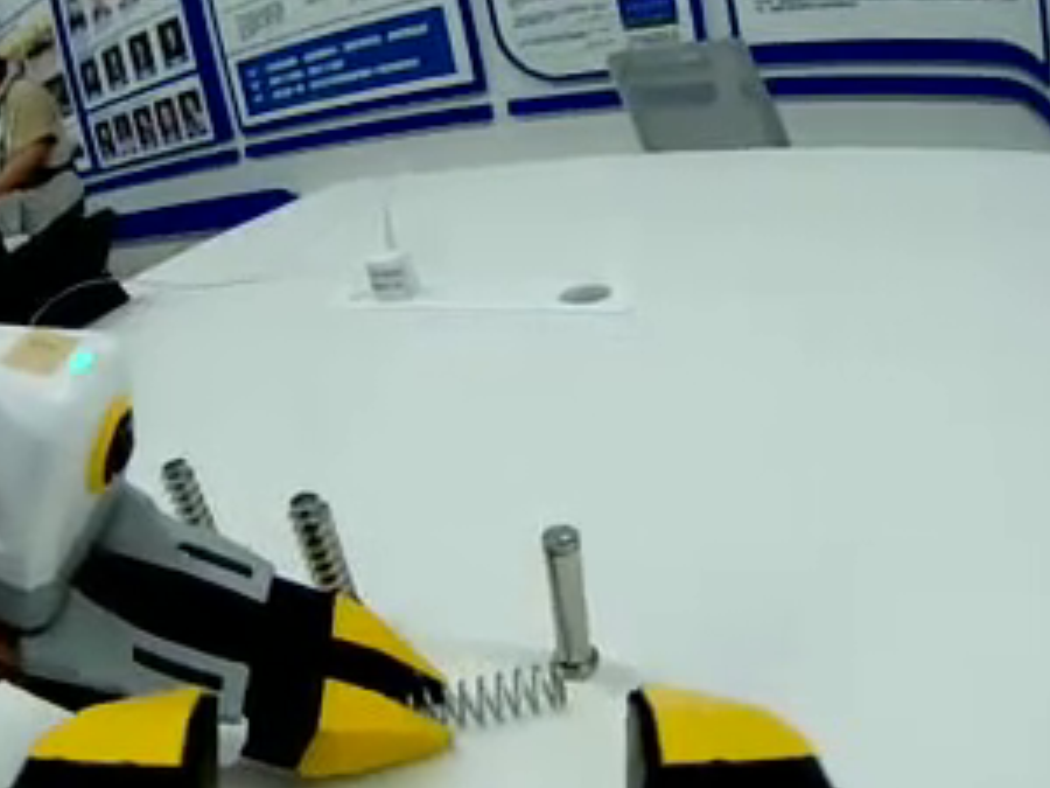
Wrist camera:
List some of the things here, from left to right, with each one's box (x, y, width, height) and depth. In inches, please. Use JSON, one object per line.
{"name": "metal pin", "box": [161, 459, 56, 70], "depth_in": 12.1}
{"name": "metal pin", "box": [287, 490, 70, 105], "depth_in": 10.3}
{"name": "metal pin", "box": [542, 525, 56, 154], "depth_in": 8.9}
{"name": "gray chair", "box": [609, 39, 179, 115], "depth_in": 55.4}

